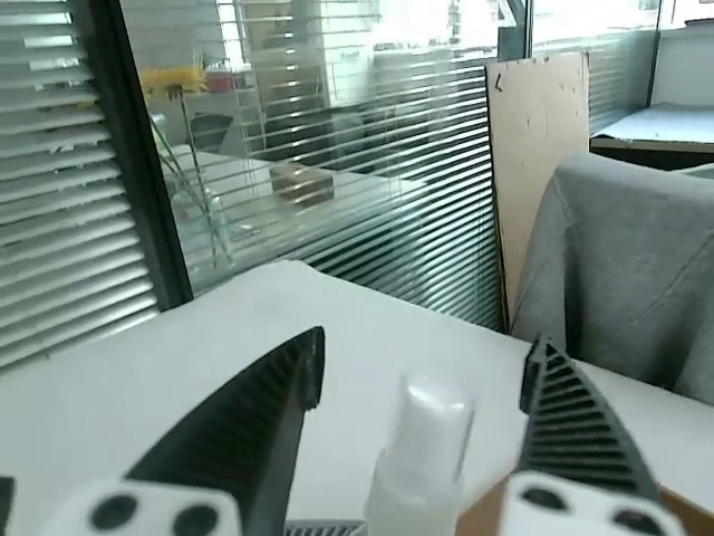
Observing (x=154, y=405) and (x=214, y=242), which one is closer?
(x=154, y=405)

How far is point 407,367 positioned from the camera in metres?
0.544

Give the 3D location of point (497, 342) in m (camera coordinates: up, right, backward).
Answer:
(-0.084, 0.146, -0.571)

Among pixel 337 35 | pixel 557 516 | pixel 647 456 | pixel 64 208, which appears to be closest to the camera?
pixel 557 516

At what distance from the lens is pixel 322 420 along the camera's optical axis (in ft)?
1.569

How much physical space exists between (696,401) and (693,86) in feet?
5.171

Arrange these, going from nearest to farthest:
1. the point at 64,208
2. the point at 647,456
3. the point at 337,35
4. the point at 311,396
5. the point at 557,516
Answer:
the point at 557,516
the point at 311,396
the point at 647,456
the point at 64,208
the point at 337,35

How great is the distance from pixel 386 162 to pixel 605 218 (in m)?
0.616

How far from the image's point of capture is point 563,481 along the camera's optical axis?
7.9 centimetres

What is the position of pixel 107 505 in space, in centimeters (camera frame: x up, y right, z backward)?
(-3.4, -3.7, -7.2)

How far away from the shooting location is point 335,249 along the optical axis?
0.995 metres

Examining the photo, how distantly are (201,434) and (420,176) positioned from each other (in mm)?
1064

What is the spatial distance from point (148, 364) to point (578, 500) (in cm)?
60.6

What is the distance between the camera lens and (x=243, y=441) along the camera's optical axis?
3.58 inches

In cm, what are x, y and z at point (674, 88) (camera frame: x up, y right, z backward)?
(59.8, 102.1, -167.9)

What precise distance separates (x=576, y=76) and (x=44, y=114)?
37.79 inches

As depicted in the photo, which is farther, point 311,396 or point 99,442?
point 99,442

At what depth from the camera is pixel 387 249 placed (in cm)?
109.7

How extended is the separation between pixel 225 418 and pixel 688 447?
439 mm

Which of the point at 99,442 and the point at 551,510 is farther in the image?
the point at 99,442

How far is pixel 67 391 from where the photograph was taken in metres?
0.563

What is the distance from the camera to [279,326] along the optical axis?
0.652 meters

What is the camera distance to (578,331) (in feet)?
1.819
